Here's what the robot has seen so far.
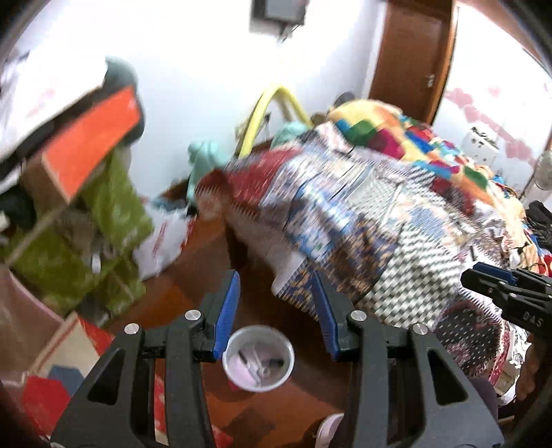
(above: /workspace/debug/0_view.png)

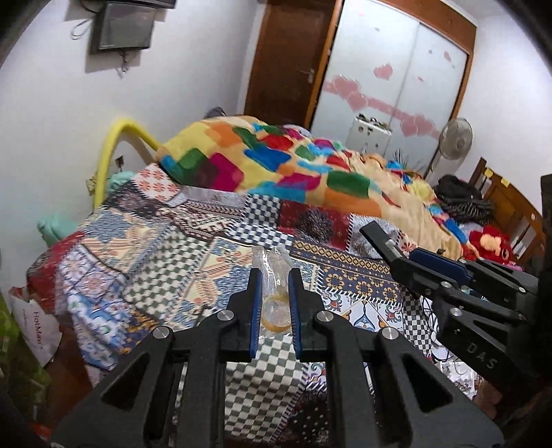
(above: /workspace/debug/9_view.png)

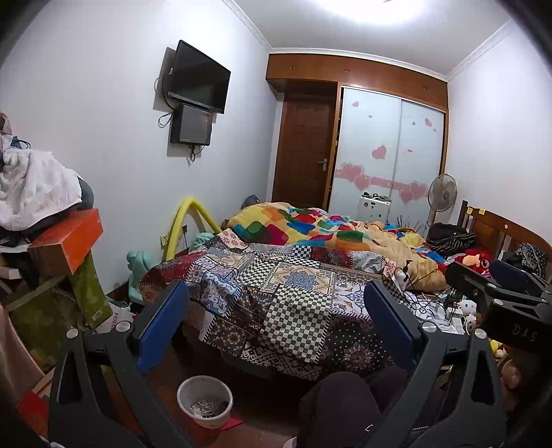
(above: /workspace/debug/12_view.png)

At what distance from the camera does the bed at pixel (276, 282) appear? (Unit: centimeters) 74.8
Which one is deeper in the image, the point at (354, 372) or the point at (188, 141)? point at (188, 141)
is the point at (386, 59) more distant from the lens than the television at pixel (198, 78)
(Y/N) Y
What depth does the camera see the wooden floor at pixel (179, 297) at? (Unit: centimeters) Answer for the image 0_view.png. 73.6
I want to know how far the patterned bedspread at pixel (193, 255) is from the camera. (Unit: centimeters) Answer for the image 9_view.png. 41.9
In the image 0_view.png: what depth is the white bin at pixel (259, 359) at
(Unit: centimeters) 59.2
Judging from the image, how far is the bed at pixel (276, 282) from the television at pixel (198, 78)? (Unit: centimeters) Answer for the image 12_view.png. 148.4
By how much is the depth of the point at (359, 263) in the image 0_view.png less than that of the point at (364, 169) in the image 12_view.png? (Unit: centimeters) 201.7
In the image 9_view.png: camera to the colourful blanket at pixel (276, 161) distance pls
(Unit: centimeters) 74.7
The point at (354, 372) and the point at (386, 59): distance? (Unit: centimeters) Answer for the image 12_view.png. 321.1
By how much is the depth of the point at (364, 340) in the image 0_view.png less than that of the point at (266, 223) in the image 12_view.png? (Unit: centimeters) 116.9
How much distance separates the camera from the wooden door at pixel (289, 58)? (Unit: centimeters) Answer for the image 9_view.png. 206.2
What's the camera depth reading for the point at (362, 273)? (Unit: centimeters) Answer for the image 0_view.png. 40.8
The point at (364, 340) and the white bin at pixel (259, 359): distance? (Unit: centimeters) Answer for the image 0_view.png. 67.7
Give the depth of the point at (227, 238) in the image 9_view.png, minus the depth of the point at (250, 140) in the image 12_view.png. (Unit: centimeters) -202.0
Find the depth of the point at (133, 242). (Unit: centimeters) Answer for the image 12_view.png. 114.0
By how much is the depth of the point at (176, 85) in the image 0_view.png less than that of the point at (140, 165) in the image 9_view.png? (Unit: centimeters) 49.6
